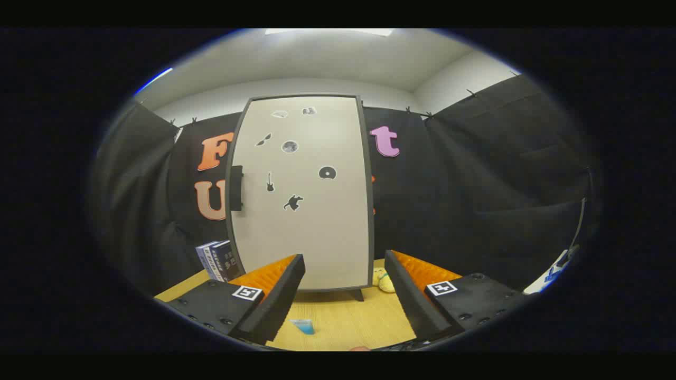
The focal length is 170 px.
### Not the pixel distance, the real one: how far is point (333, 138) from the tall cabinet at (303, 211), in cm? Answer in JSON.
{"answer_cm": 24.5}

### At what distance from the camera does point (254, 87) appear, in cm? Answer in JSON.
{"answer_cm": 150.8}

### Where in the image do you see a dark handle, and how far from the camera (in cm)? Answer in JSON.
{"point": [237, 188], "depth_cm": 41.9}

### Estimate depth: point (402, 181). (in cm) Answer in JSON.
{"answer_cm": 110.3}

